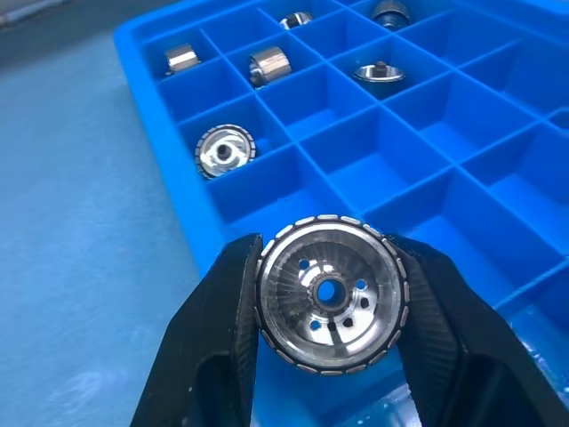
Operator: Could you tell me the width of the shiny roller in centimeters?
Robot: roughly 3.4 cm
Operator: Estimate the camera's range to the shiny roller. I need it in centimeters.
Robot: roughly 8.3 cm
